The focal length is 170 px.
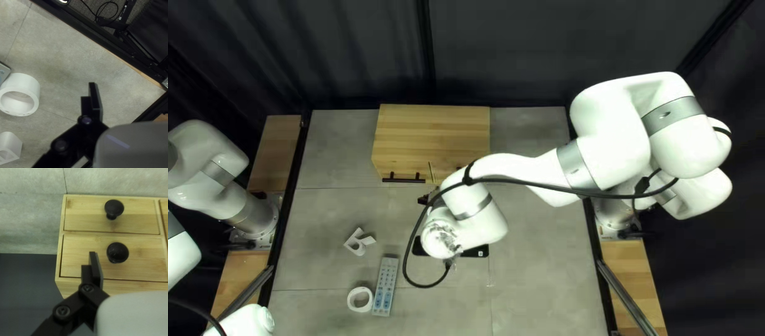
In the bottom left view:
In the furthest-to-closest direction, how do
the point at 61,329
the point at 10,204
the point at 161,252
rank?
the point at 10,204, the point at 161,252, the point at 61,329

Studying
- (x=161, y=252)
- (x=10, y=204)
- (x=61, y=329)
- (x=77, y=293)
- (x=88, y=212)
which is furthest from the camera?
(x=10, y=204)

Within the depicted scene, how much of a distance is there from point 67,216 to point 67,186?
5.5 centimetres

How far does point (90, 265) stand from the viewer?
0.132 m

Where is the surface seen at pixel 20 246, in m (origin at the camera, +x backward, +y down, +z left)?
(-0.531, -0.016, 0.207)

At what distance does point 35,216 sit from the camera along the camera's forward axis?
372 millimetres

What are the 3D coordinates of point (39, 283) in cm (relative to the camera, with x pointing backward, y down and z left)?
(-59.9, 11.7, 16.2)

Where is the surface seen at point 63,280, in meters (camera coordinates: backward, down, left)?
(-0.233, 0.040, 0.030)

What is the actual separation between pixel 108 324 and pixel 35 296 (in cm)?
56.4

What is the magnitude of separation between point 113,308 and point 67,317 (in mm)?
30

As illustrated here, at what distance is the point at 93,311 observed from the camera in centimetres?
10.7

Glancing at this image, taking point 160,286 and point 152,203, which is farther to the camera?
point 152,203

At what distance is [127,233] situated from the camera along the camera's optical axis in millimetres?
269

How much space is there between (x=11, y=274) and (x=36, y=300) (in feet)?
0.449

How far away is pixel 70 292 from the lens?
0.313 meters

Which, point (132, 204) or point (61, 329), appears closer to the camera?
point (61, 329)

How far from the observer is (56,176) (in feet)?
0.877

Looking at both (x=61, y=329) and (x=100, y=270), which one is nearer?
(x=61, y=329)

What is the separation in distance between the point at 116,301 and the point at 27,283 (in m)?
0.574

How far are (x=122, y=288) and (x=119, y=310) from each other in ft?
0.616

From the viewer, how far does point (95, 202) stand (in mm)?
291

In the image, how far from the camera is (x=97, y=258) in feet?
0.433

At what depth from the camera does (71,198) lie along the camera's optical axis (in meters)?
0.293
